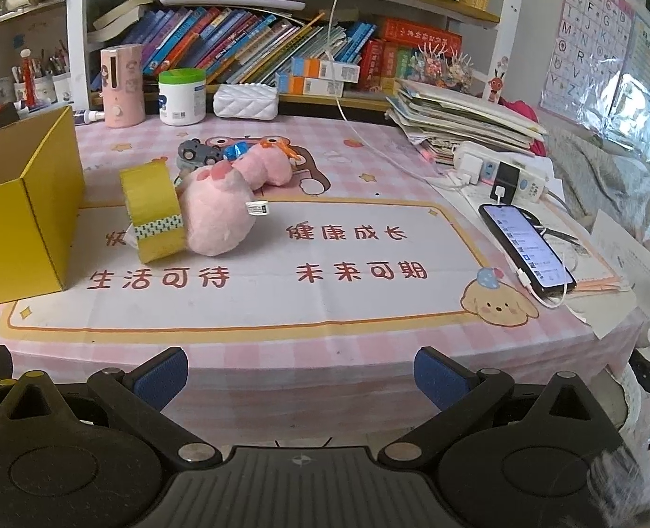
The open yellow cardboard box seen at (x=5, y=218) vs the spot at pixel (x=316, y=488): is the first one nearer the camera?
No
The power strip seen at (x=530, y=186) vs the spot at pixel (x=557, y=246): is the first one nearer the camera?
No
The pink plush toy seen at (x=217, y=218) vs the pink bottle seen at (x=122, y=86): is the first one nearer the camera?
Yes
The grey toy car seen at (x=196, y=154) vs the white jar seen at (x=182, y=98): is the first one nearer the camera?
Yes
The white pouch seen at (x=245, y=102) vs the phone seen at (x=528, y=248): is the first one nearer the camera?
No
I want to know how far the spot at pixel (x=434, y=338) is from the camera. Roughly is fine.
30 centimeters
